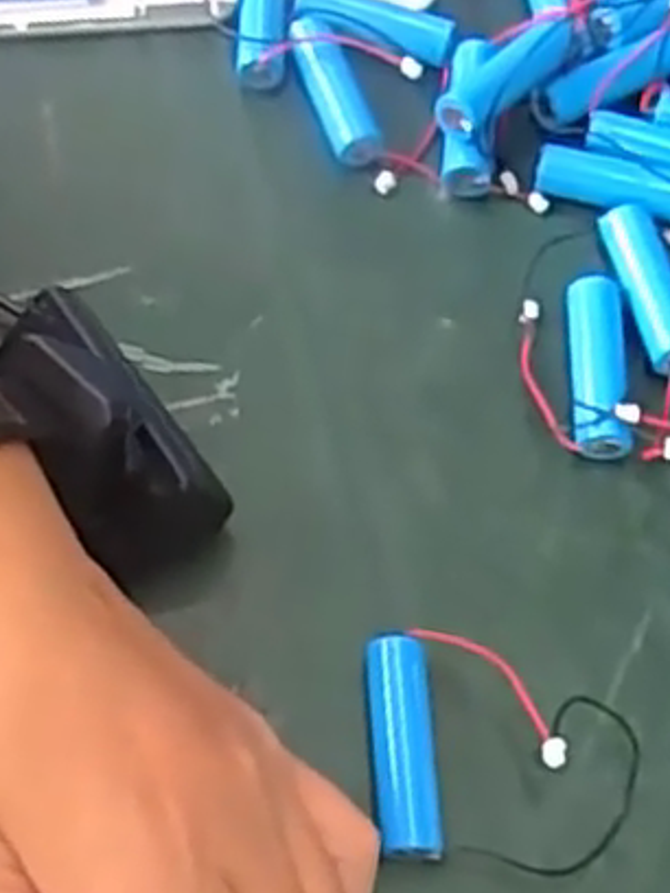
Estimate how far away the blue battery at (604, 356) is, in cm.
36.3
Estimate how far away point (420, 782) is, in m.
0.305
